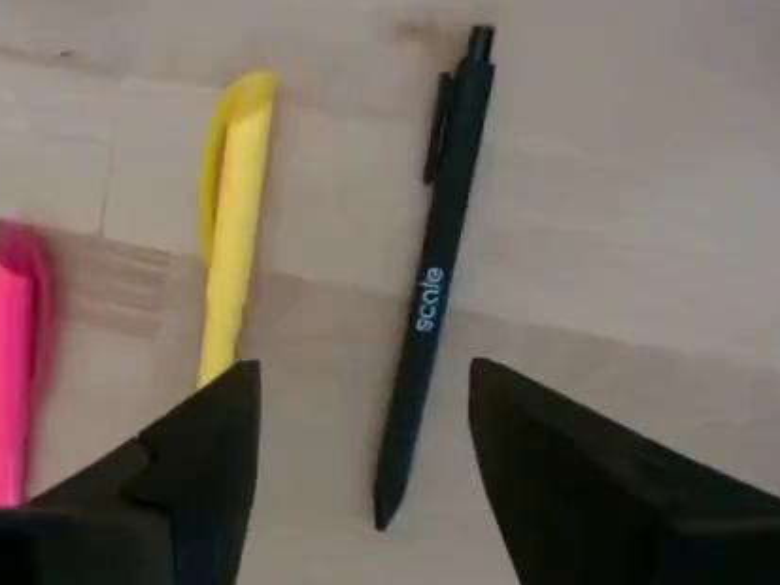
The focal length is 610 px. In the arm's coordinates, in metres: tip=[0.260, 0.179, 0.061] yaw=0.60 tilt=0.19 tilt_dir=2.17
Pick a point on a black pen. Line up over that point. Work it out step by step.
Black pen: at (425, 295)
Spot straight below the gripper: (343, 304)
Error right in the image ≈ 0.021 m
Error up in the image ≈ 0.005 m
Image right, in the arm's axes = (cos(yaw), sin(yaw)) = (cos(0.60), sin(0.60)) = (0.825, 0.565)
Image up, in the arm's axes = (-sin(yaw), cos(yaw)) = (-0.565, 0.825)
Move = error right · image right + error up · image up = 0.021 · (0.825, 0.565) + 0.005 · (-0.565, 0.825) = (0.015, 0.016) m
Target = tip + move = (0.260, 0.179) + (0.015, 0.016) = (0.275, 0.195) m
Distance to move = √(0.015² + 0.016²) = 0.022 m
Lined up already (within 0.02 m)? 0.022 ≥ 0.02, so no
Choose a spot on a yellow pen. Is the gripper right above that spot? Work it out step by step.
Yellow pen: at (231, 219)
Spot straight below the gripper: (343, 304)
Error right in the image ≈ -0.030 m
Error up in the image ≈ 0.024 m
Image right, in the arm's axes = (cos(yaw), sin(yaw)) = (cos(0.60), sin(0.60)) = (0.825, 0.565)
Image up, in the arm's axes = (-sin(yaw), cos(yaw)) = (-0.565, 0.825)
Move = error right · image right + error up · image up = -0.030 · (0.825, 0.565) + 0.024 · (-0.565, 0.825) = (-0.038, 0.003) m
Target = tip + move = (0.260, 0.179) + (-0.038, 0.003) = (0.222, 0.182) m
Distance to move = √((-0.038)² + 0.003²) = 0.038 m
Lined up (within 0.02 m)? 0.038 ≥ 0.02, so no
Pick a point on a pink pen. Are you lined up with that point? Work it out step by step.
Pink pen: at (16, 351)
Spot straight below the gripper: (343, 304)
Error right in the image ≈ -0.091 m
Error up in the image ≈ -0.012 m
Image right, in the arm's axes = (cos(yaw), sin(yaw)) = (cos(0.60), sin(0.60)) = (0.825, 0.565)
Image up, in the arm's axes = (-sin(yaw), cos(yaw)) = (-0.565, 0.825)
Move = error right · image right + error up · image up = -0.091 · (0.825, 0.565) + (-0.012) · (-0.565, 0.825) = (-0.068, -0.061) m
Target = tip + move = (0.260, 0.179) + (-0.068, -0.061) = (0.192, 0.118) m
Distance to move = √((-0.068)² + (-0.061)²) = 0.091 m
Lined up (within 0.02 m)? 0.091 ≥ 0.02, so no
